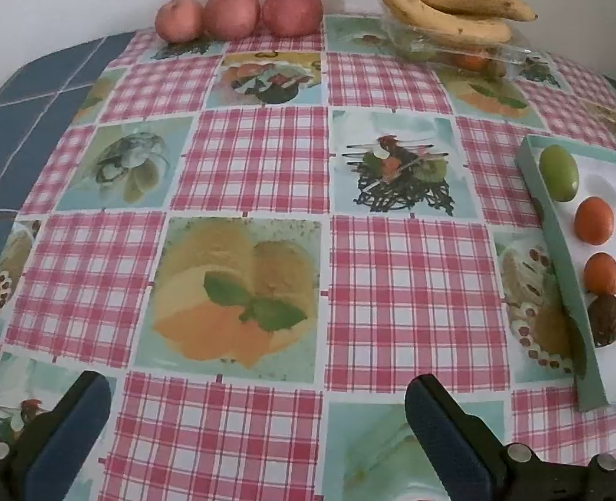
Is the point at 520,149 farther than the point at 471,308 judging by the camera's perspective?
Yes

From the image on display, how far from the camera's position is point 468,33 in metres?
0.32

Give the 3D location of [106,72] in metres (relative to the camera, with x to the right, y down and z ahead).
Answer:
(-0.261, -0.247, 0.391)

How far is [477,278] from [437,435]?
0.583 ft

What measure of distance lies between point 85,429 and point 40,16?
707 mm

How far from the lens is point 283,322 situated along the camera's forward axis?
22.1cm

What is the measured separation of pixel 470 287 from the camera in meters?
0.23

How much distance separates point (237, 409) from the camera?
191 millimetres

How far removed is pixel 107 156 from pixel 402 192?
272mm

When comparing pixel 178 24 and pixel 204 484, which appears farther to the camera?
pixel 178 24

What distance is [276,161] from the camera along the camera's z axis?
0.29m

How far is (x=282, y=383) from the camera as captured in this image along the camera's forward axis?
0.20m

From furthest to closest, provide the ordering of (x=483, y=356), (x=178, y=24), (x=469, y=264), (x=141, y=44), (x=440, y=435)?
(x=141, y=44)
(x=178, y=24)
(x=469, y=264)
(x=483, y=356)
(x=440, y=435)

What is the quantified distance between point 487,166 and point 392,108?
10.3 cm

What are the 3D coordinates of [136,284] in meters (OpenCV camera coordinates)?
(-0.120, 0.023, 0.233)

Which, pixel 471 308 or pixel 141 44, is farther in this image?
pixel 141 44

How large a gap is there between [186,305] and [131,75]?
0.33 meters

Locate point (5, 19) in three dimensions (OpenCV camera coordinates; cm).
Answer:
(-53.7, -45.3, 39.0)

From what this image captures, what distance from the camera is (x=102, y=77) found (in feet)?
1.27

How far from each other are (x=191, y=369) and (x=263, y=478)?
0.259 feet

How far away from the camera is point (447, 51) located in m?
0.34

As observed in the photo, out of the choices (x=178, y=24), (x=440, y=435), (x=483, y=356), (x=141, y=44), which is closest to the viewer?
(x=440, y=435)

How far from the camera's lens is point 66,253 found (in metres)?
0.25
